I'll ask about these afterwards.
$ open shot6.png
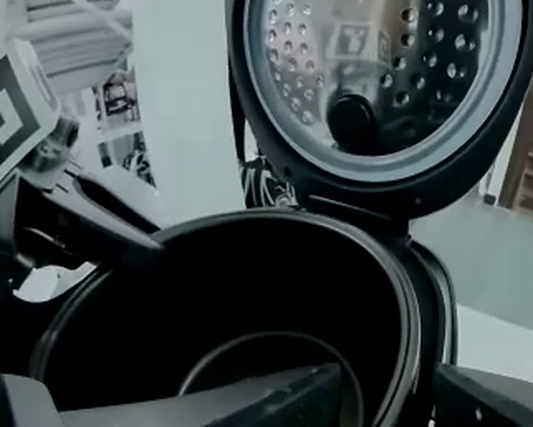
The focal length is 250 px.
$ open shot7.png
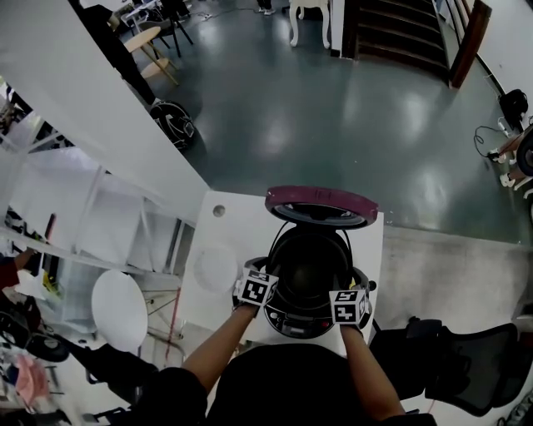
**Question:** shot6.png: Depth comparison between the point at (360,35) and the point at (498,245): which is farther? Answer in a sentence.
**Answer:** The farther one is the point at (498,245).

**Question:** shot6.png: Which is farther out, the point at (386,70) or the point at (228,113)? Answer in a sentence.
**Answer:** The point at (228,113) lies farther out.

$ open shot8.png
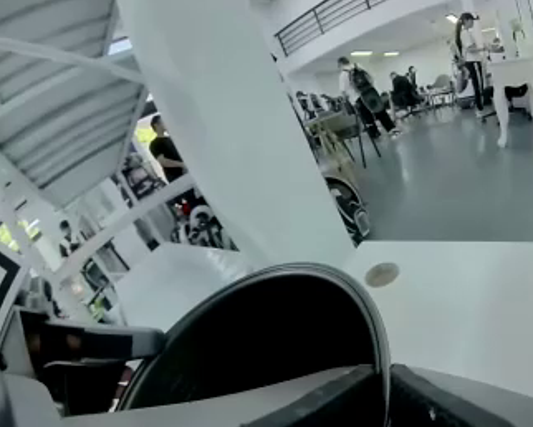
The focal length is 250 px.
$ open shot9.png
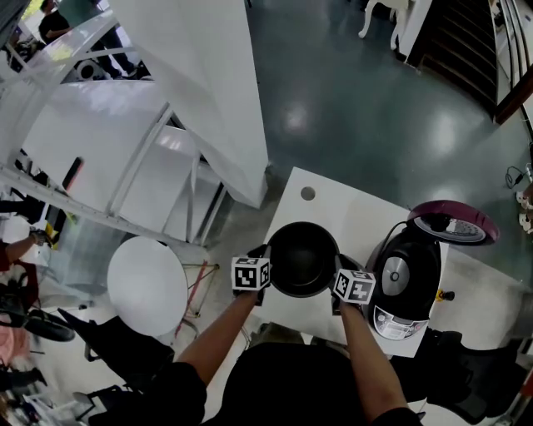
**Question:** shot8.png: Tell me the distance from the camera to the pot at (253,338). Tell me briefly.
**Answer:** Approximately 188 mm.

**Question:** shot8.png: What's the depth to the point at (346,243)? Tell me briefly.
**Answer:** About 772 mm from the camera.

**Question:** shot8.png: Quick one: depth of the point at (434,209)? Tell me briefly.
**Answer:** 1386 mm or so.

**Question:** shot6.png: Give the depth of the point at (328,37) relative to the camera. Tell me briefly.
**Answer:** 177 mm, roughly.

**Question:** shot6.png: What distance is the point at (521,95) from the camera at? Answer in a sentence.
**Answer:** The point at (521,95) sits about 80 mm away.

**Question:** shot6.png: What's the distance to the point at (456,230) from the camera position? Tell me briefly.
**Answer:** Estimated at 1393 mm.

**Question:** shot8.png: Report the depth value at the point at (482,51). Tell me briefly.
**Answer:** 2293 mm, roughly.

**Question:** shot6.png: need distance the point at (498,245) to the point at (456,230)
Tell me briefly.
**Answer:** Close to 330 mm.

